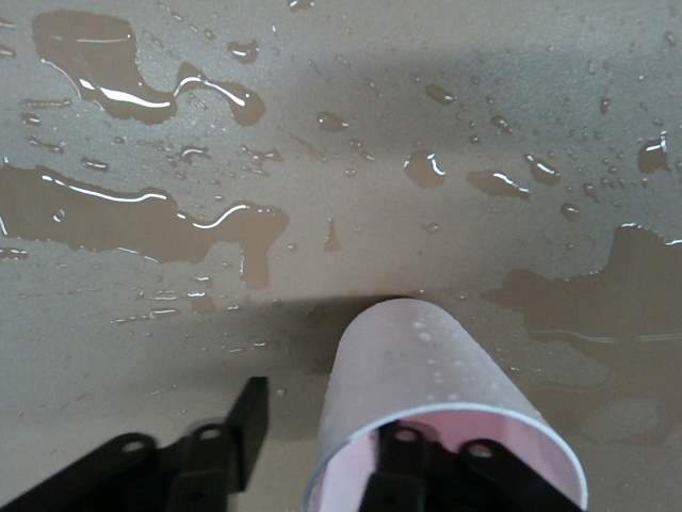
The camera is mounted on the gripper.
From the camera's point of view, is point <147, 415> or point <422, 129> farther away? point <147, 415>
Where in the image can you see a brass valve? I don't see the brass valve anywhere in the frame.
Do you have the cup in sight? yes
